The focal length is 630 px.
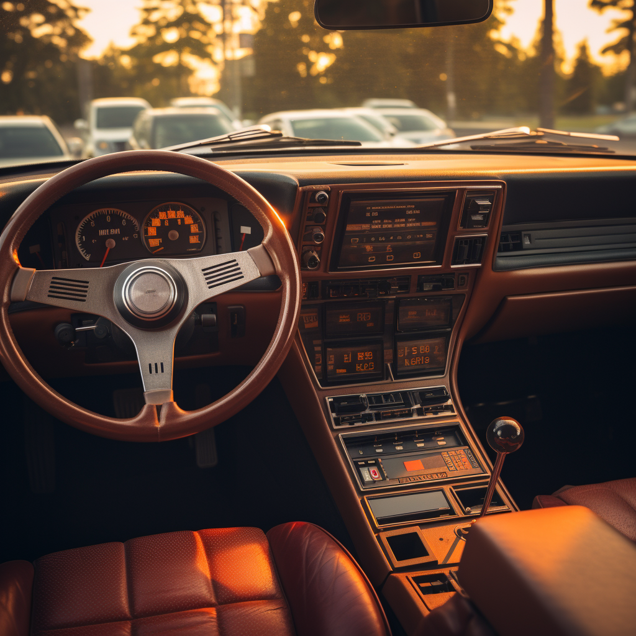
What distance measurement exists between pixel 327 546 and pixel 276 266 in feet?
2.47

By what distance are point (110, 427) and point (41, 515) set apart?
4.15 ft

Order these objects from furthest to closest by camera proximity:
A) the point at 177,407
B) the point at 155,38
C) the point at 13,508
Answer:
1. the point at 155,38
2. the point at 13,508
3. the point at 177,407

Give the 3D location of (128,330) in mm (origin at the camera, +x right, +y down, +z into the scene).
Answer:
(-502, 34, 1678)

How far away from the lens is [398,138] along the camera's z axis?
473 centimetres

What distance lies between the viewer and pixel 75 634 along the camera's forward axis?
141cm

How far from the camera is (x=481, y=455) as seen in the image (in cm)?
231

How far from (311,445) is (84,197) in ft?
4.00

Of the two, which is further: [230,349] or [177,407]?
[230,349]

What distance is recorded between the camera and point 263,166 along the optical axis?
7.45 ft

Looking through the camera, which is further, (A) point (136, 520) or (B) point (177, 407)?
(A) point (136, 520)

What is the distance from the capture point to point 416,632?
1.01 metres

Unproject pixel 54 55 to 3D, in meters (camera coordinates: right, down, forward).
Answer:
(-3.24, -3.23, 7.79)

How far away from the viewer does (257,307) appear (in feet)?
7.09

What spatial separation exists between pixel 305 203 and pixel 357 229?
0.75 feet

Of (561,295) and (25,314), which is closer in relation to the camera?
(25,314)

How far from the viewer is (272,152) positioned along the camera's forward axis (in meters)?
2.61

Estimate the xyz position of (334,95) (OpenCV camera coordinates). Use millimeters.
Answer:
(84, -1128, 3211)

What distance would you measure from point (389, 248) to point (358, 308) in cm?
27

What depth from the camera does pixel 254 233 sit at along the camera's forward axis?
2.14 m

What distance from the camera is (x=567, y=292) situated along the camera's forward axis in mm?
2738

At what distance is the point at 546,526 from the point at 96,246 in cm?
160

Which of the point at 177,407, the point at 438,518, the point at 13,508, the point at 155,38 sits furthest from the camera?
the point at 155,38
